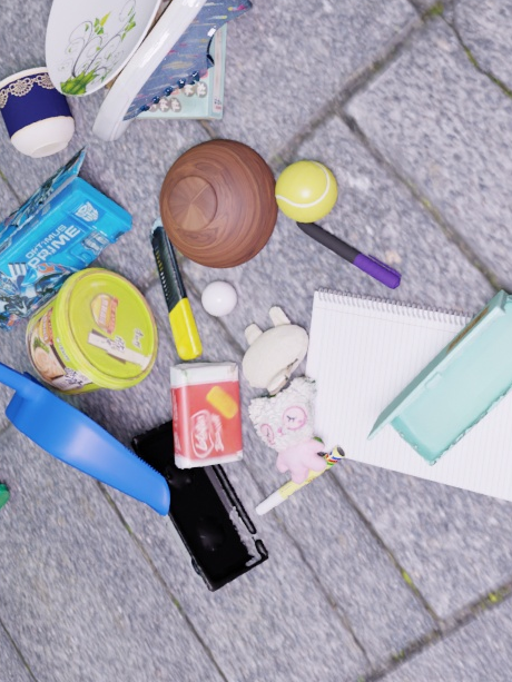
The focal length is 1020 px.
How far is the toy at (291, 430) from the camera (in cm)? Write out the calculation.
Edge pixels: (260, 396), (302, 482)
True size across the line of sight ≈ 10.4 cm
Apparent size = √((302 - 260)² + (482 - 396)²) = 96 px
Distance = focal length · true size / apparent size = 1020 · 10.4 / 96 = 110.5 cm
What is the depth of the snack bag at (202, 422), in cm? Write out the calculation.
Edge pixels: (203, 362), (209, 465)
True size across the line of sight ≈ 11.7 cm
Apparent size = √((209 - 203)² + (465 - 362)²) = 103 px
Distance = focal length · true size / apparent size = 1020 · 11.7 / 103 = 115.9 cm
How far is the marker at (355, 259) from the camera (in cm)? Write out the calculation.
Edge pixels: (298, 222), (399, 284)
True size across the line of sight ≈ 12.6 cm
Apparent size = √((399 - 298)² + (284 - 222)²) = 119 px
Distance = focal length · true size / apparent size = 1020 · 12.6 / 119 = 108.0 cm
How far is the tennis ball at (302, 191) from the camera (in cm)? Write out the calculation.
Edge pixels: (274, 191), (338, 191)
True size across the line of sight ≈ 6.7 cm
Apparent size = 338 - 274 = 64 px
Distance = focal length · true size / apparent size = 1020 · 6.7 / 64 = 106.8 cm
